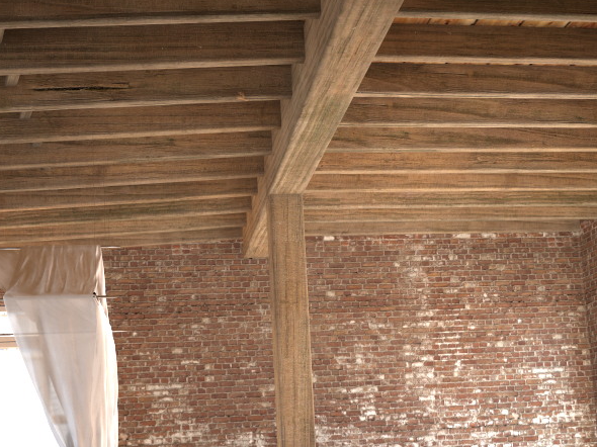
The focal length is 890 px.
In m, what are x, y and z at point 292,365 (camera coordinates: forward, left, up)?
(7.42, 0.04, -1.19)

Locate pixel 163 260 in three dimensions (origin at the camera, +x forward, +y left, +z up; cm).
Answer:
(1016, 153, -42)

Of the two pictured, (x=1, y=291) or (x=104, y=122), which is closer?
(x=104, y=122)

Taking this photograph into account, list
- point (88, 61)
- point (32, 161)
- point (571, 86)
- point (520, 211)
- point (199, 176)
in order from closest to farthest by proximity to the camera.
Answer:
point (88, 61) → point (571, 86) → point (32, 161) → point (199, 176) → point (520, 211)

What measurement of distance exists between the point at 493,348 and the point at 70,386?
18.9ft

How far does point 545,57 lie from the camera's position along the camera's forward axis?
19.9ft

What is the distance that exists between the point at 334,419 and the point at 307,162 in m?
4.01

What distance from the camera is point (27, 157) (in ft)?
23.6

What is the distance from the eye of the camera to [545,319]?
34.9 ft

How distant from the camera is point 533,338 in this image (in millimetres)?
10568

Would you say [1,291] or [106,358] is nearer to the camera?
[106,358]

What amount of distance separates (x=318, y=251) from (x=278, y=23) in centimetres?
488

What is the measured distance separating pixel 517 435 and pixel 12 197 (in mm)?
6176

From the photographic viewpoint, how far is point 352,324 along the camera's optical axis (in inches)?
405

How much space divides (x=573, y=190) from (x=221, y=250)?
395cm

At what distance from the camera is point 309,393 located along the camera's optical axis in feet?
24.2

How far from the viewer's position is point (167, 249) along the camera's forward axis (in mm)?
10200

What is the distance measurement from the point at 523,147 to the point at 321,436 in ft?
13.3

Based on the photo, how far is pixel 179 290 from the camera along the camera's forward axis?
1009cm

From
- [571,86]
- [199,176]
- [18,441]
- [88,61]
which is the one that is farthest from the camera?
[18,441]

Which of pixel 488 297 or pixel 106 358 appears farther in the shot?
pixel 488 297

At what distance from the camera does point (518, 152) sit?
27.8 ft

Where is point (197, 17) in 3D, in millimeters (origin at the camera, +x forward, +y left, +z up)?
(5152, 564, 1130)
